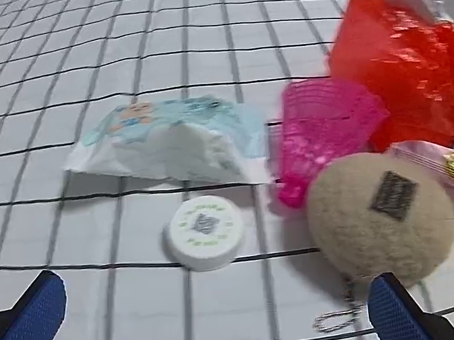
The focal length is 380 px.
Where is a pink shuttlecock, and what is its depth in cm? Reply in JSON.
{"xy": [332, 117], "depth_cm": 19.4}
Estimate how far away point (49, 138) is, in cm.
25.4
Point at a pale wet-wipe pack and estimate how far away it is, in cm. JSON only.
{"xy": [209, 139], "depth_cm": 19.3}
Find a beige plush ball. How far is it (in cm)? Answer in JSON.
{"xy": [379, 214], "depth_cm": 14.8}
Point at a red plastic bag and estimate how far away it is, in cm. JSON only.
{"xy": [424, 70], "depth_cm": 18.0}
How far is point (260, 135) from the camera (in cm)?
22.6
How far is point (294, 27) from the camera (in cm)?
32.4
